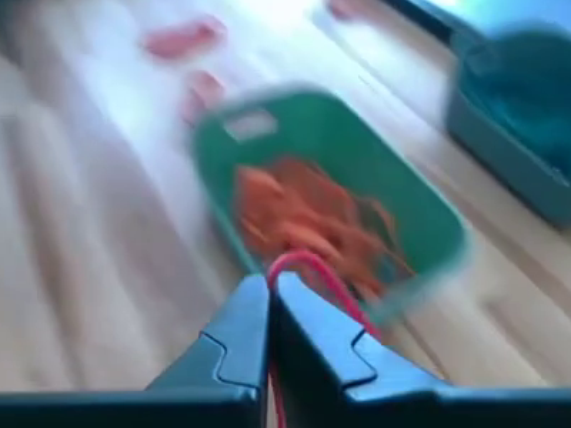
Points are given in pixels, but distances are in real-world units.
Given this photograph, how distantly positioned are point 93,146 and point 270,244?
0.538 ft

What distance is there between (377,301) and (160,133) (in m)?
0.203

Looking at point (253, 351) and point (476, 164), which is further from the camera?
point (476, 164)

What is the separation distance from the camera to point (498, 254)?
1.017 feet

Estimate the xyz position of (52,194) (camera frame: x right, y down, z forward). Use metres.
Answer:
(-0.158, -0.013, 0.299)

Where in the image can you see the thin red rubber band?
(339,287)

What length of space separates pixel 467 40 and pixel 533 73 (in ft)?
0.184

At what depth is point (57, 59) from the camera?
0.395m

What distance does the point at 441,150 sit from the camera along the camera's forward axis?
14.52 inches

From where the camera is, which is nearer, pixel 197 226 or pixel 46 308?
pixel 46 308

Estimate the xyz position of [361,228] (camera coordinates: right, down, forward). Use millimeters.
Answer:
(42, 9, 272)

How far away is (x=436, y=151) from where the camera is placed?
36.7 centimetres

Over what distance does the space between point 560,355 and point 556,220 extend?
3.76 inches

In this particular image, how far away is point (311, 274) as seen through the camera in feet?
0.822

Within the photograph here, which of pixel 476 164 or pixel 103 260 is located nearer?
pixel 103 260

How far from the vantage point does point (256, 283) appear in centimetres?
9.6

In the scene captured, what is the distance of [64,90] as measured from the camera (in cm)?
36.9

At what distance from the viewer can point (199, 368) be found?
0.201 ft
